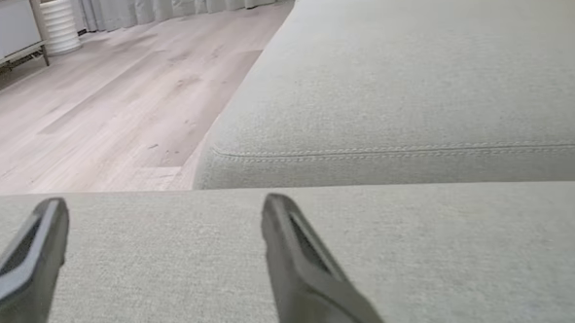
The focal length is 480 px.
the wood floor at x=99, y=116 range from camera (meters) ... 1.760
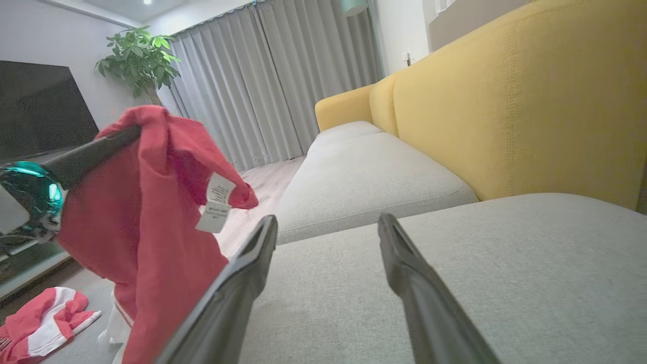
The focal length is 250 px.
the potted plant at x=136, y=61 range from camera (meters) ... 2.594
